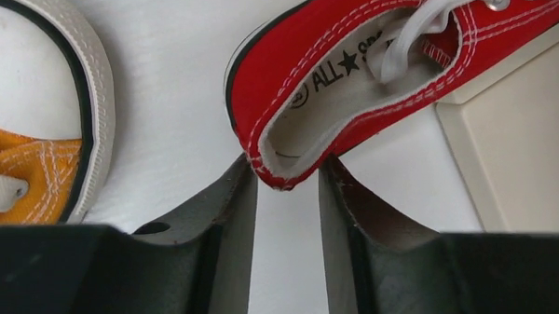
Q1. Would a robot that believes the orange shoe at (57, 87) is further right than the red shoe at (443, 2) in this view be mistaken?
A1. yes

Q2. To decrease the gap between the red shoe at (443, 2) and the orange shoe at (57, 87) by moving only the red shoe at (443, 2), do I sweep it right or left in the image?
A2. left

